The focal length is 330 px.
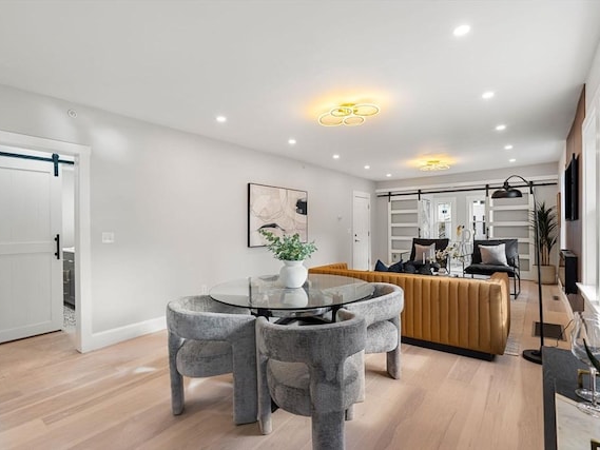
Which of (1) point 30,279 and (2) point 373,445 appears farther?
(1) point 30,279

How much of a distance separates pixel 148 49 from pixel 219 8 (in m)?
0.72

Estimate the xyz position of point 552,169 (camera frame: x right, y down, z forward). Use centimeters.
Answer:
(511, -113, 658)

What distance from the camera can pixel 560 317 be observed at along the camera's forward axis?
13.5 ft

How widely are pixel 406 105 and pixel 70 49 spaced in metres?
2.87

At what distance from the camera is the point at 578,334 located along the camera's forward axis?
43.5 inches

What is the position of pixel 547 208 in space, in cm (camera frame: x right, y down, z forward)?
(505, -34, 661)

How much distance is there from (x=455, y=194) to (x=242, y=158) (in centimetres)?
538

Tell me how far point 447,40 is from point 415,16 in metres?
0.39

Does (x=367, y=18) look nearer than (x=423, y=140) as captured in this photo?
Yes

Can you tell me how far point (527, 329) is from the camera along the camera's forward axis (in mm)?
3698

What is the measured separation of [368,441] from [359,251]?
6.17 meters

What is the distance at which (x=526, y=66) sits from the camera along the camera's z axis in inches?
100

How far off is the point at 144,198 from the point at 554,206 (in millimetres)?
7387

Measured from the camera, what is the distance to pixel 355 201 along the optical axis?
25.6 feet

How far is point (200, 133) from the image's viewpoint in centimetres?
427

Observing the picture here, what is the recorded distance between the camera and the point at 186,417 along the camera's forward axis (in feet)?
6.96

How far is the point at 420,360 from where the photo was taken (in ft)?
9.53

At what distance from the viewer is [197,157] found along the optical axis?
432 centimetres

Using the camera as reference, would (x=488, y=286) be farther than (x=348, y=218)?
No

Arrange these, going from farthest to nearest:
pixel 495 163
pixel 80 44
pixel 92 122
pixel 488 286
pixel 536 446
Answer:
pixel 495 163 > pixel 92 122 > pixel 488 286 > pixel 80 44 > pixel 536 446

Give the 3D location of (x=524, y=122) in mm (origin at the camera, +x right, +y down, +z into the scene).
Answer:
(2708, -1232, 3915)

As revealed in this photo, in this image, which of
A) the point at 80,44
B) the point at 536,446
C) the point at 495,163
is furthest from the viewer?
the point at 495,163
